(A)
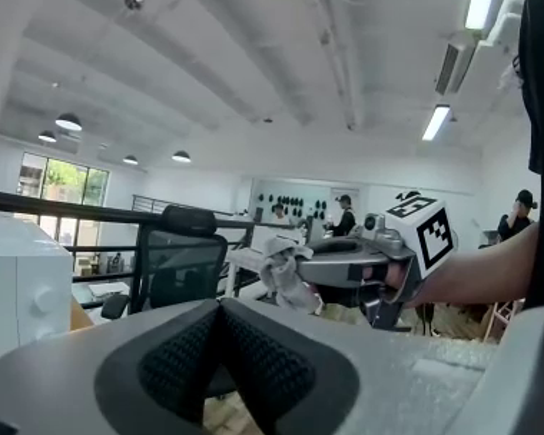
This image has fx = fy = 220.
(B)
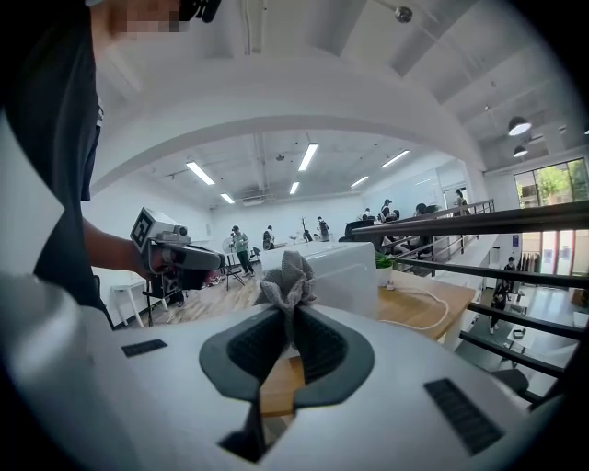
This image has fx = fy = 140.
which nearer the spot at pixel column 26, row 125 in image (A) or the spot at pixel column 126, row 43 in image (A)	spot at pixel column 126, row 43 in image (A)
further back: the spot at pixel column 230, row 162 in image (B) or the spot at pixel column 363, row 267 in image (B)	spot at pixel column 230, row 162 in image (B)
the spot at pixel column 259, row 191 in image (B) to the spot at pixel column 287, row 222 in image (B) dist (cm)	181
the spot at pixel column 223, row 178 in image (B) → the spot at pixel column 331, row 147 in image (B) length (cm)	381
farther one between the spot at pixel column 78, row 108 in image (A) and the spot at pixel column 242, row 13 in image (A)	spot at pixel column 78, row 108 in image (A)
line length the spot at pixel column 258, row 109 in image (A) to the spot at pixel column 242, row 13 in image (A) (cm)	296
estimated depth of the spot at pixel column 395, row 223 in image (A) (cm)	25
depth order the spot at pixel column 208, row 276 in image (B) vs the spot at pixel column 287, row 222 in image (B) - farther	spot at pixel column 287, row 222 in image (B)
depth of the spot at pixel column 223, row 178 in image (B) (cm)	443
